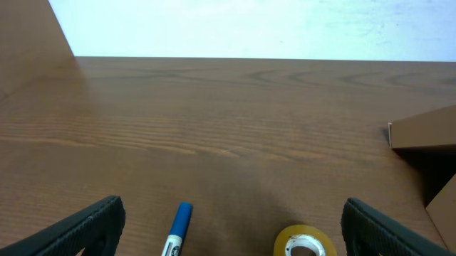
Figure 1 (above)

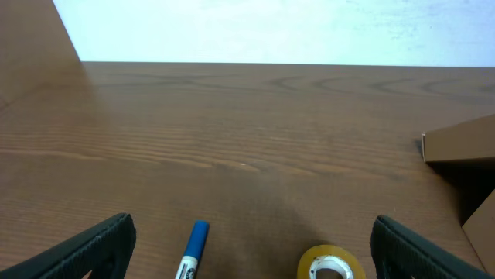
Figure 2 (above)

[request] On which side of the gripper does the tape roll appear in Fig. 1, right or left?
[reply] right
